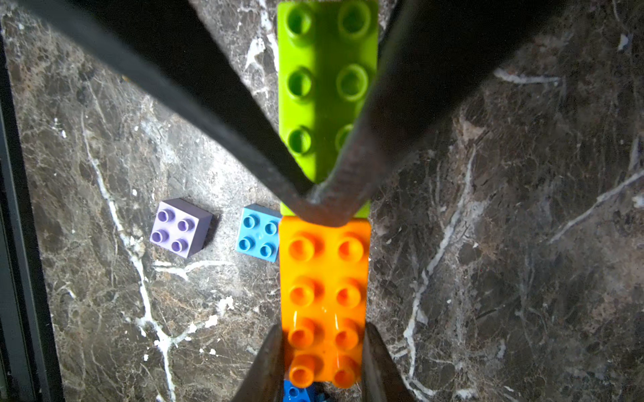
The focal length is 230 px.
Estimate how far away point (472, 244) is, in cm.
17.3
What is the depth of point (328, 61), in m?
0.07
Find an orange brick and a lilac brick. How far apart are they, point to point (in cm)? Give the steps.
Orange brick: pixel (323, 254), depth: about 8.0 cm
Lilac brick: pixel (182, 222), depth: about 16.7 cm
Offset in the image plane: about 10.3 cm
Depth offset = 16.7 - 8.0 = 8.7 cm
Total distance = sqrt(offset in the image plane^2 + depth offset^2) = sqrt(10.3^2 + 8.7^2) = 13.5 cm
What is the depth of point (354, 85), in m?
0.07
